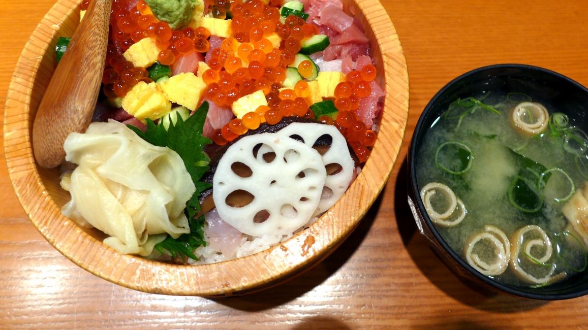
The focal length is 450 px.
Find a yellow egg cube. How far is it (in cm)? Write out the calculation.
Pixel: (146, 102)
Opposite edges: (122, 98), (171, 105)
Size in pixels = sqrt((171 - 122)^2 + (105 - 98)^2) = 49 px
Real size ≈ 2.6 cm
Depth = focal length * real size / size in pixels = 450 * 2.6 / 49 = 23.9 cm
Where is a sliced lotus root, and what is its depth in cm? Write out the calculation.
Pixel: (269, 185)
Opposite edges: (215, 199), (325, 169)
Size in pixels = sqrt((325 - 215)^2 + (199 - 169)^2) = 114 px
Real size ≈ 5.4 cm
Depth = focal length * real size / size in pixels = 450 * 5.4 / 114 = 21.3 cm
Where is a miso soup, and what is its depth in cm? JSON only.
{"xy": [515, 189], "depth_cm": 24.5}
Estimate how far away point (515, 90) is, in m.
0.264
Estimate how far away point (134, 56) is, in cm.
25.2
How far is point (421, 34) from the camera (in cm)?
33.0
